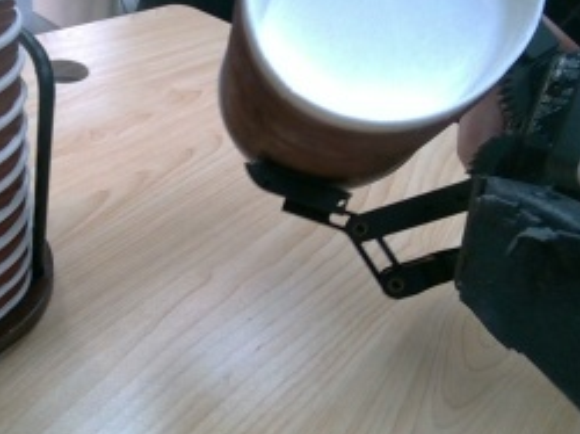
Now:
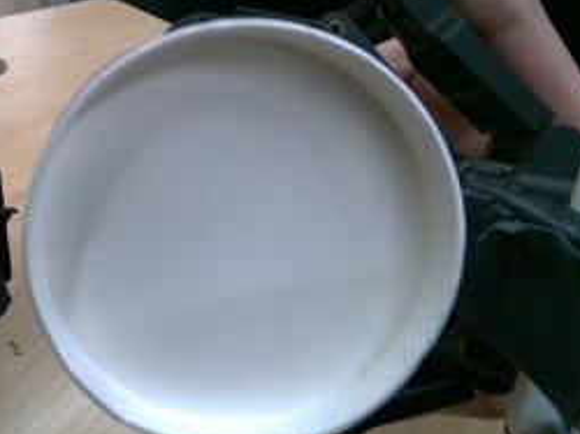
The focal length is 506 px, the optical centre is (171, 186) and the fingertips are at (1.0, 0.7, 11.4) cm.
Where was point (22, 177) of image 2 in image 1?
[107, 177]
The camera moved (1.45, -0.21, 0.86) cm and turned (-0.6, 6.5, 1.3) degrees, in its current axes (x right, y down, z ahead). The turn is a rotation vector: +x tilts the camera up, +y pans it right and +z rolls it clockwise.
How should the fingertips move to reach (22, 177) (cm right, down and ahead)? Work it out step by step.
Same point in image 1: (107, 177)
Lens distortion: small
With the camera's turn undone = (107, 177) rotated by (0.6, -6.5, -1.3) degrees = (47, 174)
Shift in x = 47 - 22 = 25 px
Pixels from centre = 47 - 171 = -124 px
Depth = (focal length * move right - pixels from centre * move ahead) / shift = (506 * 1.45 - (-124) * 0.86) / 25 = (733.7 - (-106.64)) / 25 = 840.34 / 25 = 33.6 cm
Right of the camera = (x - centre x) * depth / focal length = (22 - 171) * 33.6 / 506 = -9.9 cm
Down from the camera = (y - centre y) * depth / focal length = (177 - 186) * 33.6 / 506 = -0.6 cm
From the fingertips = (right, down, depth) - fingertips = (-9.9, -0.6, 33.6) - (1.0, 0.7, 11.4) = (-10.9, -1.3, 22.2) cm
Is that point where the fingertips would close? no
